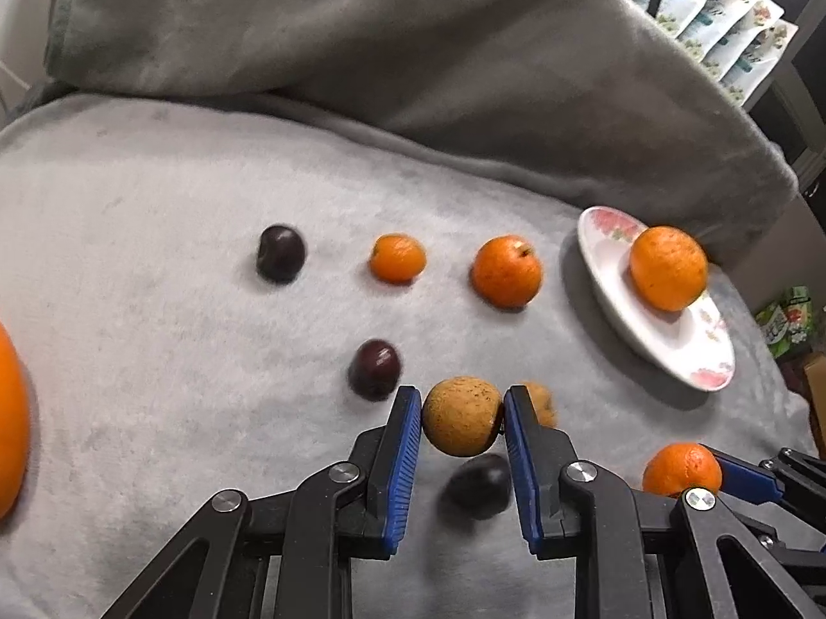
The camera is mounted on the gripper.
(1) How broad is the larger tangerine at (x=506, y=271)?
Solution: The width across the larger tangerine at (x=506, y=271) works out to 4.1 centimeters.
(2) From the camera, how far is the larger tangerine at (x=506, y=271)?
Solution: In camera coordinates, the larger tangerine at (x=506, y=271) has a depth of 21.2 centimeters.
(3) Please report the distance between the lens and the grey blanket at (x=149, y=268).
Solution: Measured from the camera, the grey blanket is 13.6 centimeters away.
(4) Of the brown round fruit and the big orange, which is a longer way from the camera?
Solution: Comparing the big orange and the brown round fruit, the more distant object is the big orange.
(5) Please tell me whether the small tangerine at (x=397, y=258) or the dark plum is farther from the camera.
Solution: Between the small tangerine at (x=397, y=258) and the dark plum, the more distant from the lens is the small tangerine.
